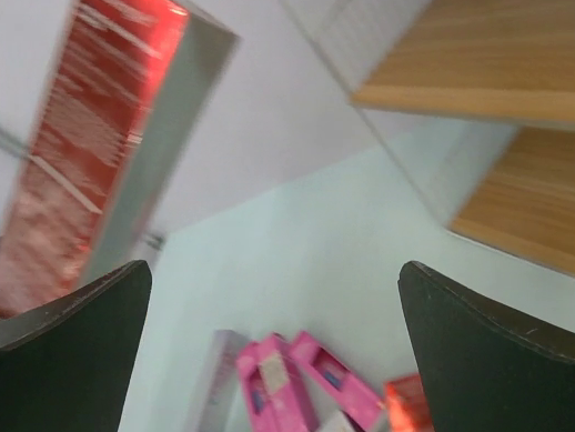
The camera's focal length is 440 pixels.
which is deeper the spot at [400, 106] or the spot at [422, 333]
spot at [400, 106]

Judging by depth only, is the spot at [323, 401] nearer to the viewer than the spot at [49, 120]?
no

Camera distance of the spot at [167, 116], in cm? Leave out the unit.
19

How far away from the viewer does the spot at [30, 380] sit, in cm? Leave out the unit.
8

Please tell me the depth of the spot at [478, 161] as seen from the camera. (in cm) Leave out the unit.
59

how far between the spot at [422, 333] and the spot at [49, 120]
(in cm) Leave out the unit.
18

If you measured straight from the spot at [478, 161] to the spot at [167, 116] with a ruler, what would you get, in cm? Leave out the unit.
51

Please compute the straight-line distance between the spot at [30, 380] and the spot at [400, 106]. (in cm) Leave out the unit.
34

